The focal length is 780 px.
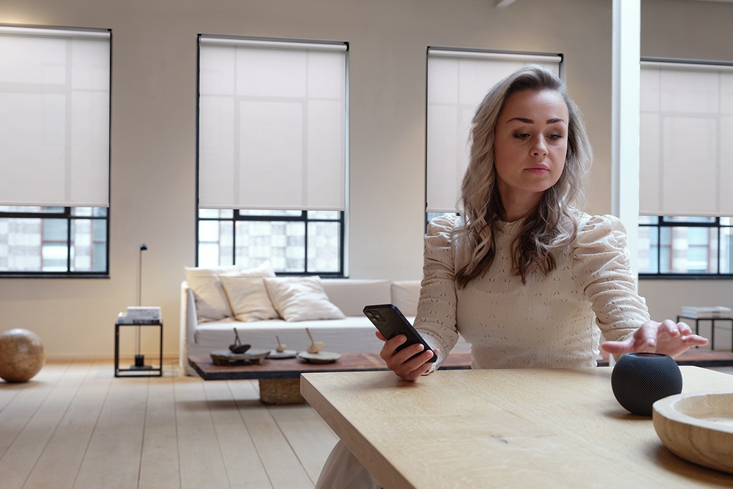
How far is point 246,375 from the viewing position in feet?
15.3

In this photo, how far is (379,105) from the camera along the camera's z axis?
24.4ft

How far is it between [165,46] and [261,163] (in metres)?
1.36

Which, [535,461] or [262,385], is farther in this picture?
[262,385]

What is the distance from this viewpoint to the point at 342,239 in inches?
297

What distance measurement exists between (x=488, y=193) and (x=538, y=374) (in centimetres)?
51

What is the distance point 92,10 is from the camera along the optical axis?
22.7 ft

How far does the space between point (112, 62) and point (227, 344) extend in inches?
113

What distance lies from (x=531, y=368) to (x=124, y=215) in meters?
5.90

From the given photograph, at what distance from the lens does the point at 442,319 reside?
1821 millimetres

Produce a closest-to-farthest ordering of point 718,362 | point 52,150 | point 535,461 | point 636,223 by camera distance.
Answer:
point 535,461, point 636,223, point 718,362, point 52,150

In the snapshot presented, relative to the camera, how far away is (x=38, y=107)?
691cm

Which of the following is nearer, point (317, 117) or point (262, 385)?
point (262, 385)

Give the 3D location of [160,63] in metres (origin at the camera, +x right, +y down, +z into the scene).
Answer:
(-1.87, -1.65, 7.04)

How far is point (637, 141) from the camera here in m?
4.37

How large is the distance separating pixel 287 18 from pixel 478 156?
5815mm

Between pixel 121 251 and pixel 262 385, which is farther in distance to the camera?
pixel 121 251

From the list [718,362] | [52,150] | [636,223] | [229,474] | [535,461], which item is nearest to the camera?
[535,461]

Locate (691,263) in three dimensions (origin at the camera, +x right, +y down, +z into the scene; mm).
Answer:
(3482, 207, 8355)

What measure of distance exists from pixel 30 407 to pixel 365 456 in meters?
4.49

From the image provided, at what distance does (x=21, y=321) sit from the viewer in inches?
269

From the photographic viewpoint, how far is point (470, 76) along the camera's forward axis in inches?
304

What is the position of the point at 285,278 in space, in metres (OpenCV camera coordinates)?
(-0.71, 0.30, 6.82)
